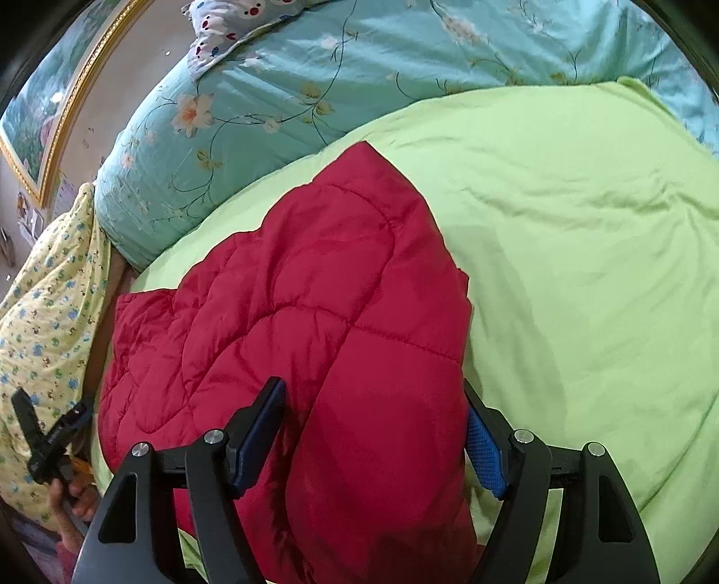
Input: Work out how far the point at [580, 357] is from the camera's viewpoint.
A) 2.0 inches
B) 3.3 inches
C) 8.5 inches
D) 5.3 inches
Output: D
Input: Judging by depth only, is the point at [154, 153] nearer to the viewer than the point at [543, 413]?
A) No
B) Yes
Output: A
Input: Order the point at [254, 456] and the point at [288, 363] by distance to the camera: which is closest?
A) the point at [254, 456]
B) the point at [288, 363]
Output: A
